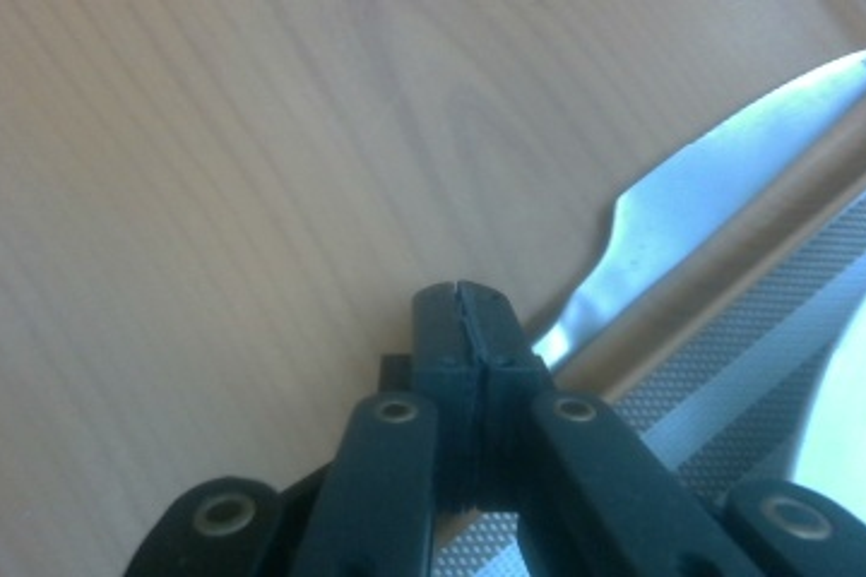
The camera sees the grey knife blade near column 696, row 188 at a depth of 129 mm.
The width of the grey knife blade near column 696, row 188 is 20 mm.
